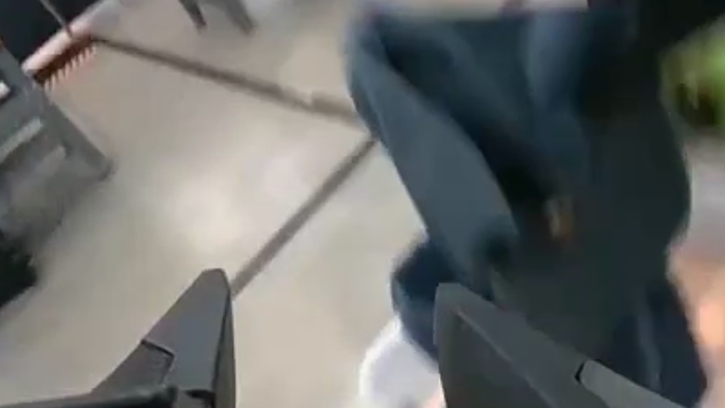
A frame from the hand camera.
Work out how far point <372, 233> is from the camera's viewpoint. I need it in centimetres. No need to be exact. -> 186 centimetres.
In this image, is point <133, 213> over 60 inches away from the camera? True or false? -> True.
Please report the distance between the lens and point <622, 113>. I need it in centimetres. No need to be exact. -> 24 centimetres.
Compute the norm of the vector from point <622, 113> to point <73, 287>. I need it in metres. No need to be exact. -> 2.41 metres.
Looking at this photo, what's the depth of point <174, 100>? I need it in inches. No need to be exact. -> 117 inches.
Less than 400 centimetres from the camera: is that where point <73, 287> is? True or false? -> True.
